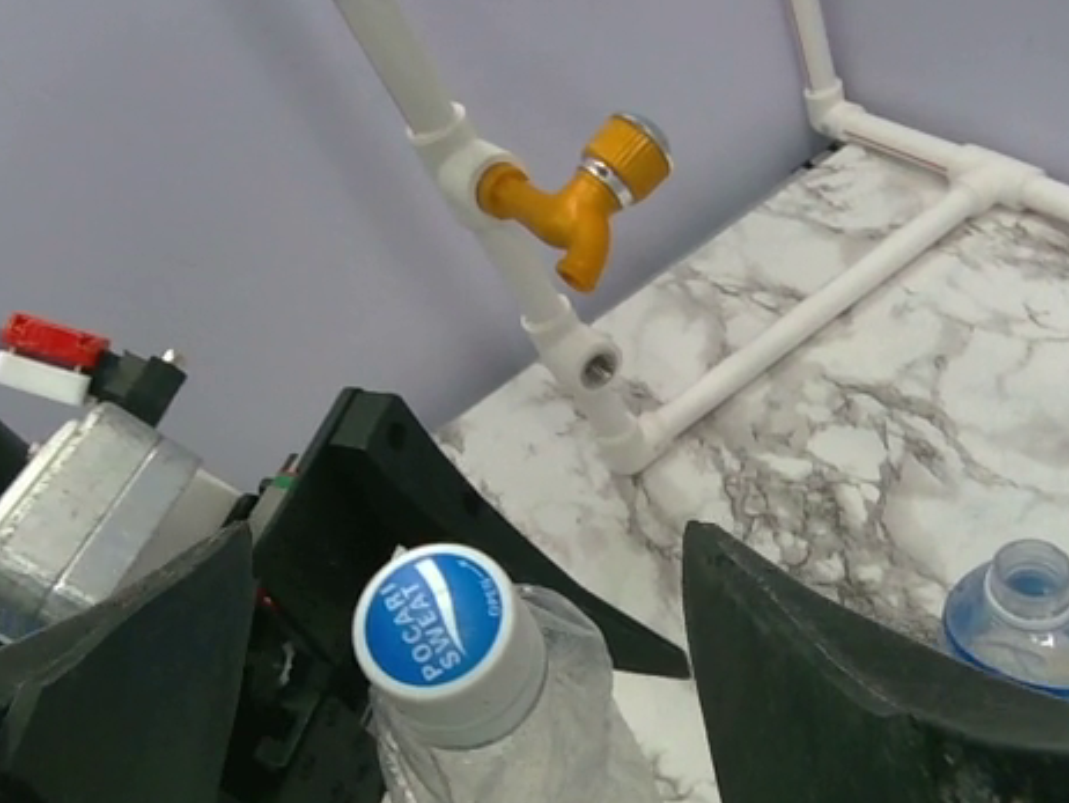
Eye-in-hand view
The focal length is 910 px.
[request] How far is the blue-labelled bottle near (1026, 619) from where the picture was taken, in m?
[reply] about 0.330 meters
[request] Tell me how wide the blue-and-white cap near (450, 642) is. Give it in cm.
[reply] about 2.8 centimeters
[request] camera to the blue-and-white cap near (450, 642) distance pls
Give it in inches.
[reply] about 6.0 inches
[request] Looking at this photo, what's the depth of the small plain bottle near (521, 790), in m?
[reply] about 0.177 meters
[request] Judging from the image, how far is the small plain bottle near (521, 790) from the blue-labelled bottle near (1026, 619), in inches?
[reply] about 9.6 inches
